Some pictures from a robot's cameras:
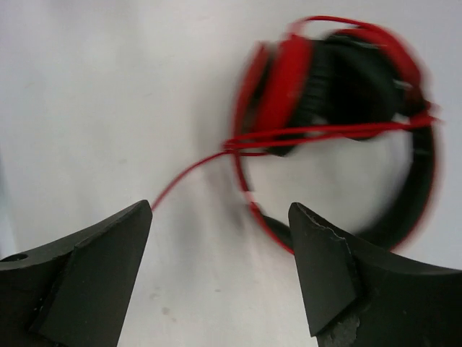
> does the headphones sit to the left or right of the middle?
right
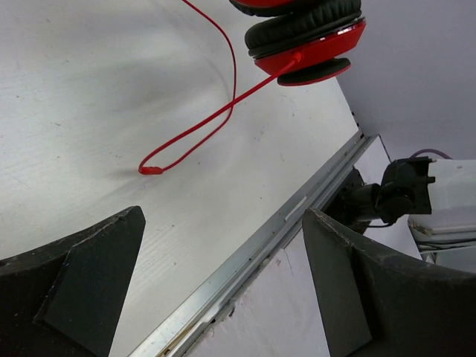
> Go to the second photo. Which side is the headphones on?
right
